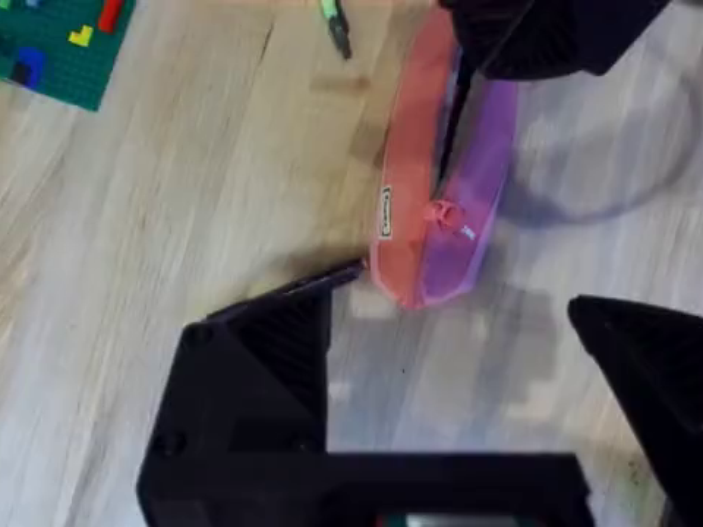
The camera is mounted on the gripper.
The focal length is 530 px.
Check whether the distance from the camera to the bag located at <445, 176> is below 72 centimeters. Reply YES or NO. Answer: YES
Given the spot at <570, 183> and the spot at <545, 34>, return the one closer to the camera. Answer: The spot at <545, 34>
Where along the depth axis is the spot at <557, 283>, counting from the camera (centimeters)? Answer: 40.3 centimeters
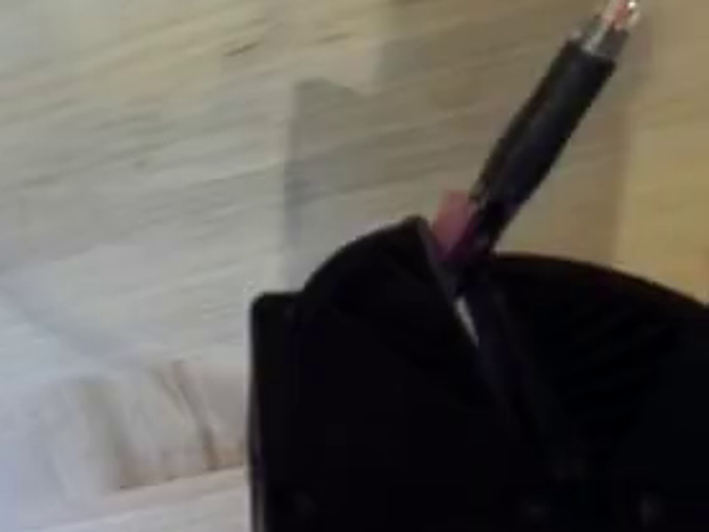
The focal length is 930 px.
Check whether the distance from the camera to the spot at <108, 8> is below 70 centimeters. Reply YES or NO. Answer: YES
Where along the depth axis is the spot at <208, 257>, counting from the camera (centimeters)? Answer: 32.1 centimeters
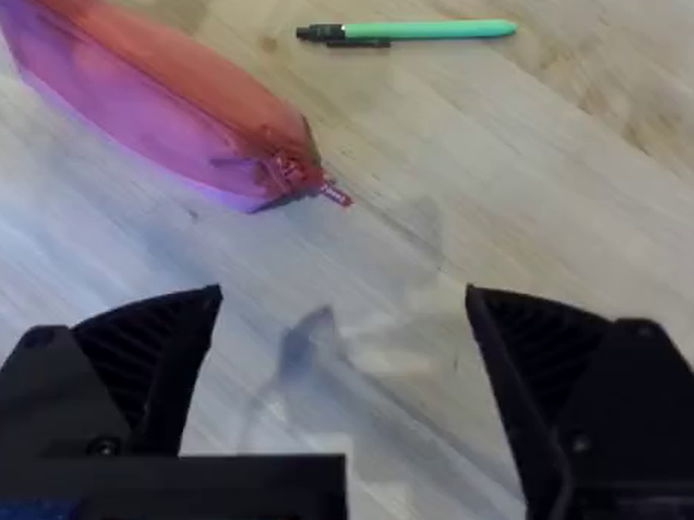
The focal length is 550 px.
Check whether the distance from the camera to the green pen located at <408, 32> is below 30 centimeters. Reply YES or NO. Answer: NO
Where along the depth axis is the bag located at <146, 99>, counting from the camera (centimeters)? Answer: 30.4 centimeters
